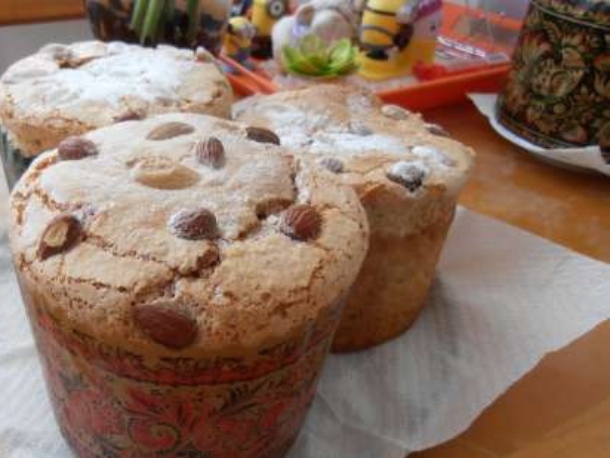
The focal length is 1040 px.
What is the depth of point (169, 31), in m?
0.749
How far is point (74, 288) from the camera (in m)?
0.450
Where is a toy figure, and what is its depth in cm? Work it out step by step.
Pixel: (239, 42)
Edges: (237, 71), (240, 17)
Size in pixels = √((240 - 237)² + (71 - 17)²) = 54 px
Real size ≈ 4.5 cm
Distance from the camera = focal length · real size / size in pixels = 1040 · 4.5 / 54 = 86.7 cm
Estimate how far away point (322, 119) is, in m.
0.624
